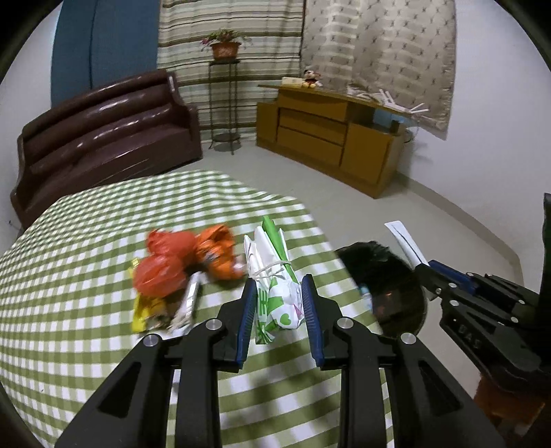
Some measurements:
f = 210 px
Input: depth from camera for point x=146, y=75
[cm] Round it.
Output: 134 cm
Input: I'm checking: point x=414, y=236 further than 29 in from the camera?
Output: yep
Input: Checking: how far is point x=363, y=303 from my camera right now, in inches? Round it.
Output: 7 in
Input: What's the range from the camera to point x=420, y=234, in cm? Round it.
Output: 115 cm
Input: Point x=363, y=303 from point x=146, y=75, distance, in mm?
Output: 2422 mm
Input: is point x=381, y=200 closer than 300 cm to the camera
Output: yep
